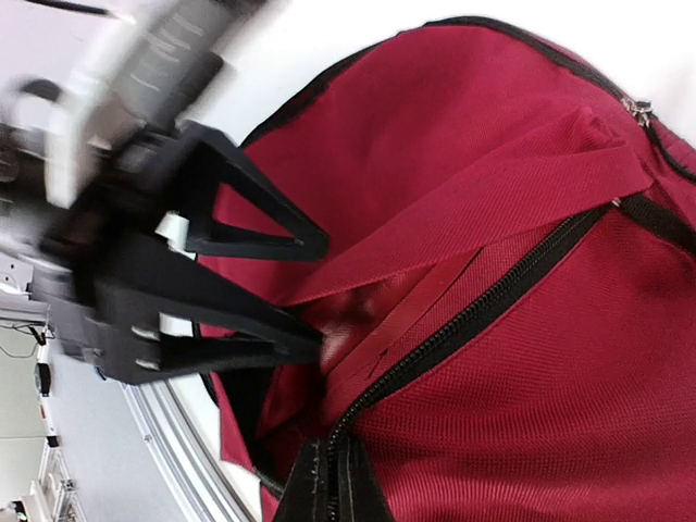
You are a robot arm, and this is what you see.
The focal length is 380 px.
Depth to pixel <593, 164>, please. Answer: 128 millimeters
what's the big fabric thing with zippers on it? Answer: it looks like a backpack or a similar zippered bag.
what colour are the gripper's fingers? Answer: black
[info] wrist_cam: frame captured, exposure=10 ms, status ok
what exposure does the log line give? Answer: 10 ms
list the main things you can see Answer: a zippered bag, robot gripper fingers, a white surface
